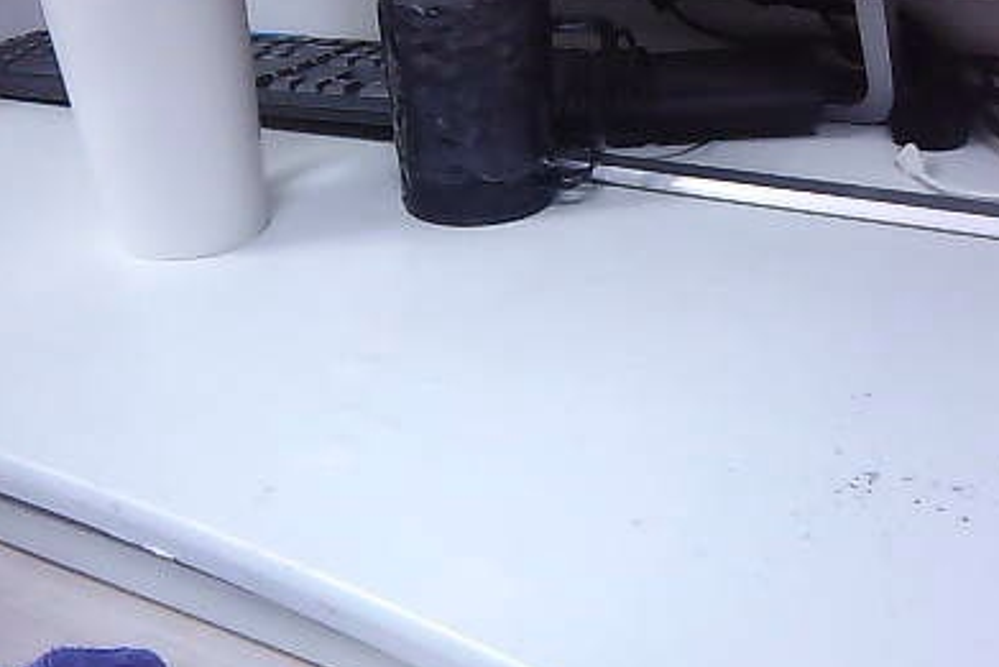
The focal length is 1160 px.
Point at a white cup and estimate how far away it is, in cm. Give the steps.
Position in the image: (152, 44)
Opposite edges: (76, 110), (253, 89)
Size in pixels = √((253 - 76)² + (110 - 89)²) = 178 px
Real size ≈ 7.3 cm
Depth = focal length · real size / size in pixels = 1160 · 7.3 / 178 = 47.6 cm
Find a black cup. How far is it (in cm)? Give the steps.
Position in the image: (463, 34)
Opposite edges: (391, 103), (549, 94)
Size in pixels = √((549 - 391)² + (103 - 94)²) = 158 px
Real size ≈ 7.0 cm
Depth = focal length · real size / size in pixels = 1160 · 7.0 / 158 = 51.4 cm
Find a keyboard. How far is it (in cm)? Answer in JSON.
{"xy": [315, 83], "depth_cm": 65.3}
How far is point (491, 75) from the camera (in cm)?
49.1
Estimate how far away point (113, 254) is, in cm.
52.0
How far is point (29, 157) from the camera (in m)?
0.658
